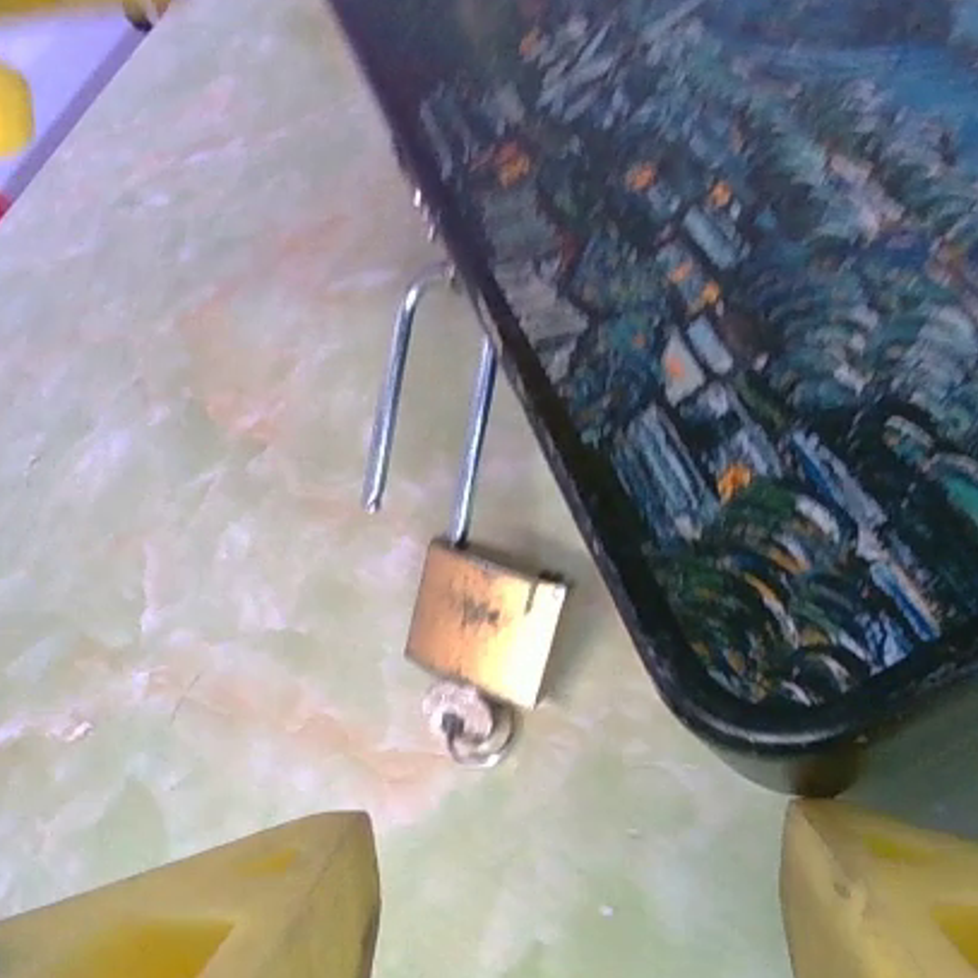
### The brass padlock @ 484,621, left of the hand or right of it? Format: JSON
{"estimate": "left"}

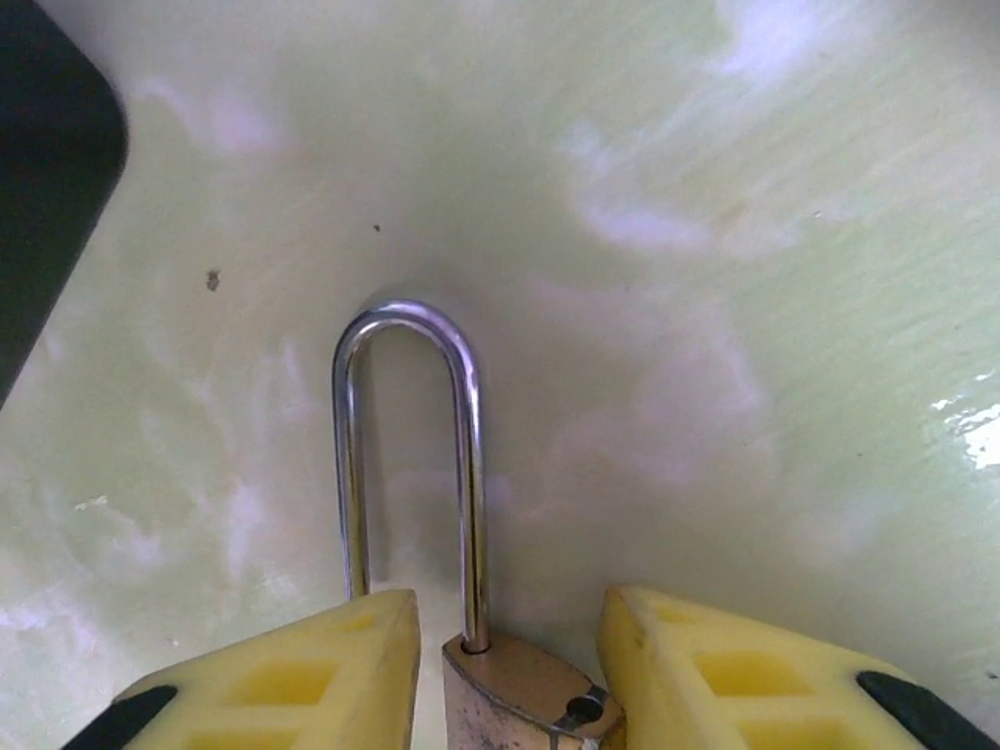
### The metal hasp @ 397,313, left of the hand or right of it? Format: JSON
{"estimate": "left"}

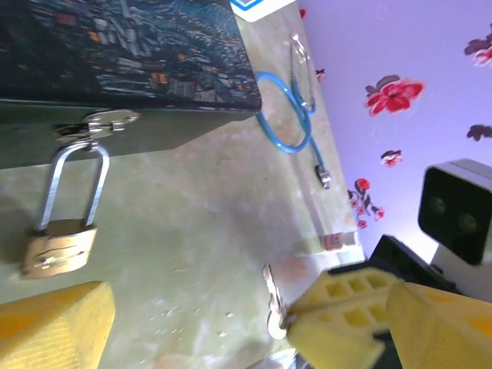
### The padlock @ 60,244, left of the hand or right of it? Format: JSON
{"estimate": "left"}

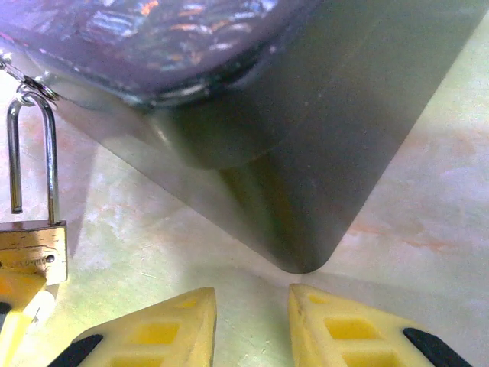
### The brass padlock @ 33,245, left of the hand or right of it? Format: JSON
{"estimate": "left"}

